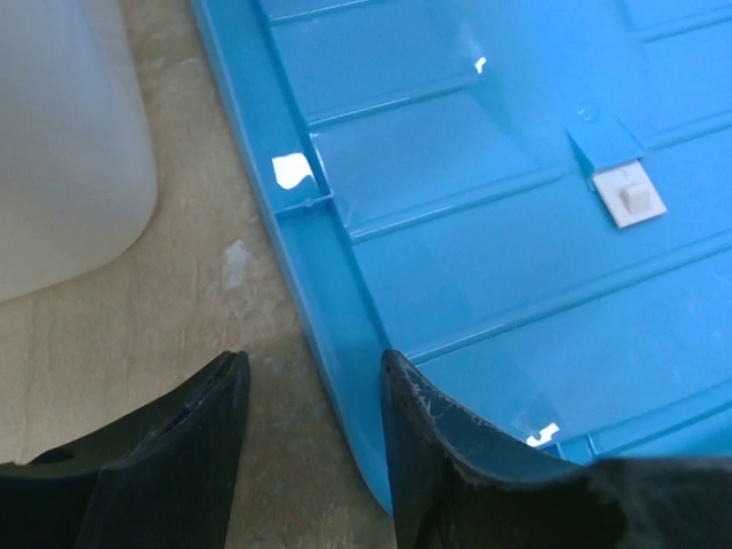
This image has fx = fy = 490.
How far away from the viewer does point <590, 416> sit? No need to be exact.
0.16 m
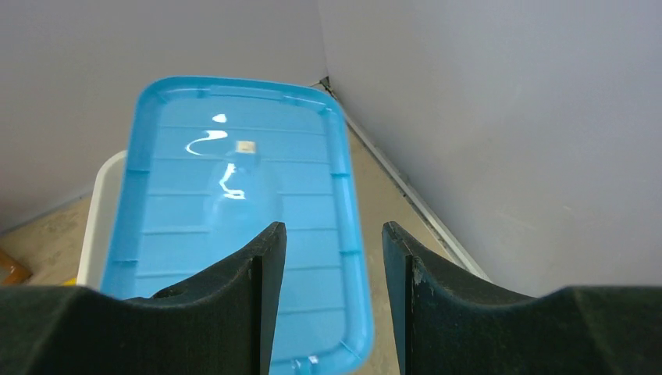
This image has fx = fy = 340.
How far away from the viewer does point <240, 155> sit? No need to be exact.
0.37 m
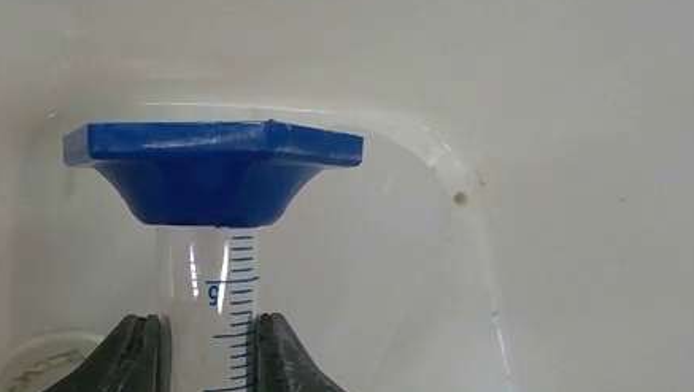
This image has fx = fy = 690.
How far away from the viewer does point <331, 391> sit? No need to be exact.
0.10 m
